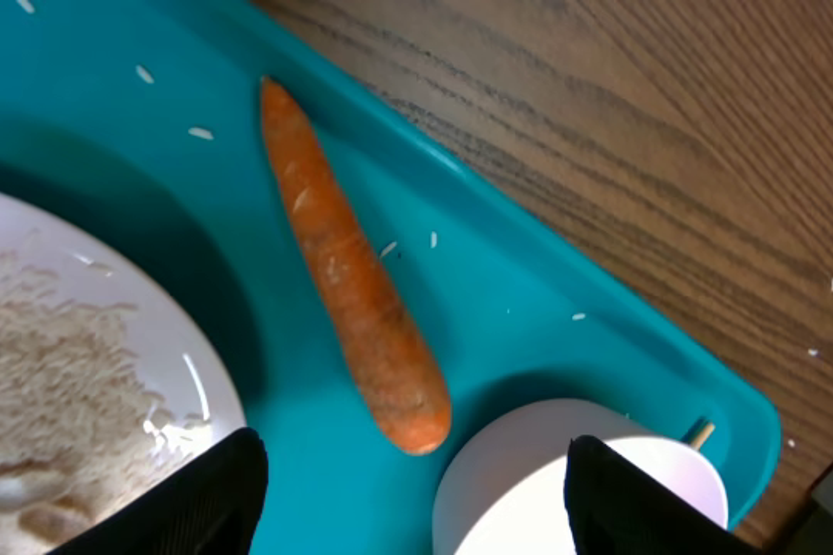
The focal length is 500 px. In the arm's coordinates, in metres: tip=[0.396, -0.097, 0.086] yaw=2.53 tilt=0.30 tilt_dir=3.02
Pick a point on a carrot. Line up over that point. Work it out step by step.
Carrot: pixel (394, 369)
Going straight down, the gripper lands at: (358, 323)
Offset right in the image ≈ 0.011 m
Offset up in the image ≈ -0.016 m
Image right, in the arm's axes = (cos(yaw), sin(yaw)) = (cos(2.53), sin(2.53)) = (-0.819, 0.574)
Image up, in the arm's axes = (-sin(yaw), cos(yaw)) = (-0.574, -0.819)
Move = offset right × image right + offset up × image up = 0.011 × (-0.819, 0.574) + (-0.016) × (-0.574, -0.819) = (0.000, 0.019) m
Target = tip + move = (0.396, -0.097) + (0.000, 0.019) = (0.396, -0.078) m
Distance to move = √(0.000² + 0.019²) = 0.019 m
Lined up already (within 0.02 m)? 0.019 < 0.02, so yes
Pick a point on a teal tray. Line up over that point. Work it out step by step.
Teal tray: pixel (51, 128)
Going straight down, the gripper lands at: (358, 323)
Offset right in the image ≈ -0.082 m
Offset up in the image ≈ 0.057 m
Image right, in the arm's axes = (cos(yaw), sin(yaw)) = (cos(2.53), sin(2.53)) = (-0.819, 0.574)
Image up, in the arm's axes = (-sin(yaw), cos(yaw)) = (-0.574, -0.819)
Move = offset right × image right + offset up × image up = -0.082 × (-0.819, 0.574) + 0.057 × (-0.574, -0.819) = (0.034, -0.094) m
Target = tip + move = (0.396, -0.097) + (0.034, -0.094) = (0.430, -0.191) m
Distance to move = √(0.034² + (-0.094)²) = 0.100 m
Lined up already (within 0.02 m)? 0.100 ≥ 0.02, so no
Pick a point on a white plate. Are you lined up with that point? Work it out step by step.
White plate: pixel (178, 364)
Going straight down, the gripper lands at: (358, 323)
Offset right in the image ≈ -0.057 m
Offset up in the image ≈ -0.017 m
Image right, in the arm's axes = (cos(yaw), sin(yaw)) = (cos(2.53), sin(2.53)) = (-0.819, 0.574)
Image up, in the arm's axes = (-sin(yaw), cos(yaw)) = (-0.574, -0.819)
Move = offset right × image right + offset up × image up = -0.057 × (-0.819, 0.574) + (-0.017) × (-0.574, -0.819) = (0.056, -0.019) m
Target = tip + move = (0.396, -0.097) + (0.056, -0.019) = (0.452, -0.116) m
Distance to move = √(0.056² + (-0.019)²) = 0.059 m
Lined up (within 0.02 m)? 0.059 ≥ 0.02, so no
